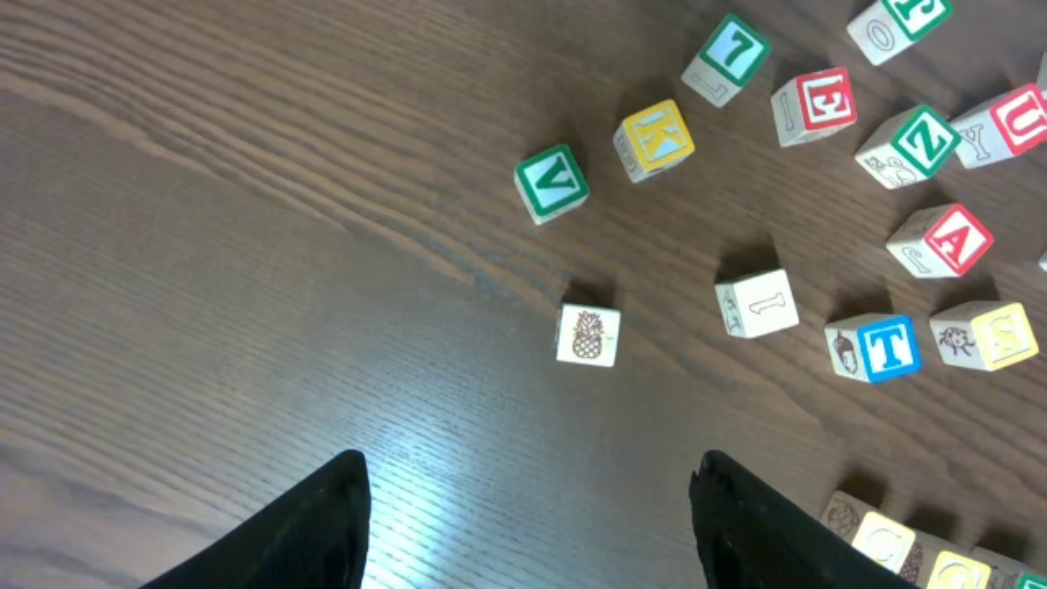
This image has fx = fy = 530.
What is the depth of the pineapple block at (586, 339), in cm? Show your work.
Actual size ≈ 3.0 cm
Edges: (584, 364), (591, 306)
Size in pixels = √((591 - 584)² + (364 - 306)²) = 58 px
Depth = focal length · actual size / size in pixels = 530 · 3.0 / 58 = 27.4 cm
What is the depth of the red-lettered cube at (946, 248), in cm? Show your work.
Actual size ≈ 4.0 cm
Edges: (913, 215), (967, 270)
Size in pixels = √((967 - 913)² + (270 - 215)²) = 77 px
Depth = focal length · actual size / size in pixels = 530 · 4.0 / 77 = 27.5 cm
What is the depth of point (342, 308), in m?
0.303
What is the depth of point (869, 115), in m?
0.310
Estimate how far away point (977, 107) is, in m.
0.293
